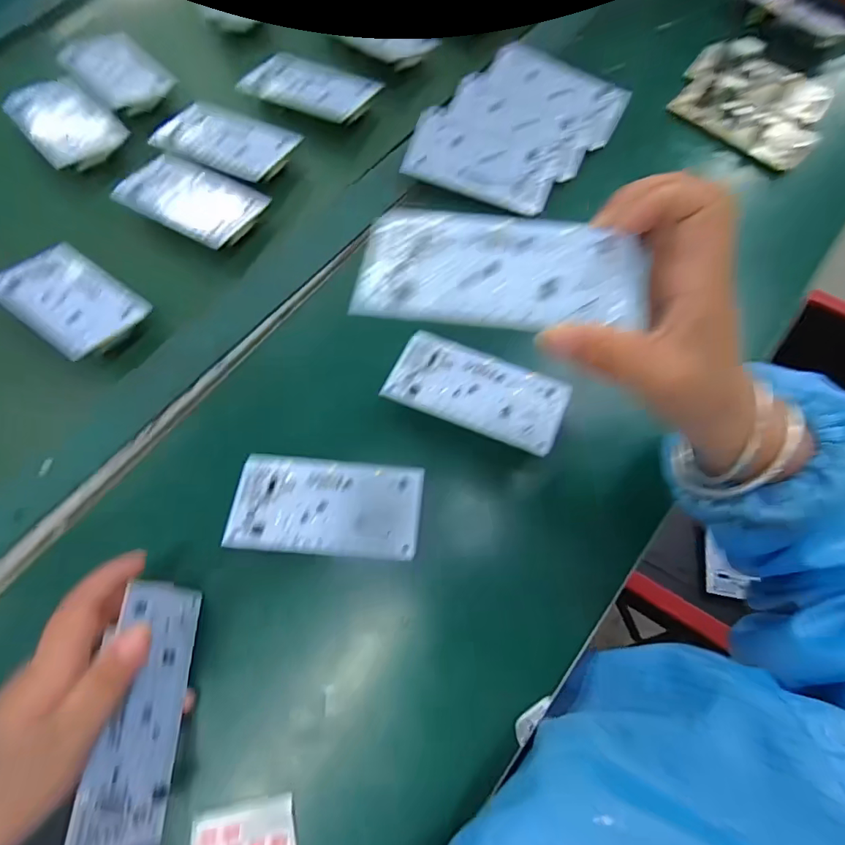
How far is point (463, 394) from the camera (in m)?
0.322
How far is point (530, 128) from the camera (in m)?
0.400
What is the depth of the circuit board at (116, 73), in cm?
44.3
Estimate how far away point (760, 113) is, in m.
0.416
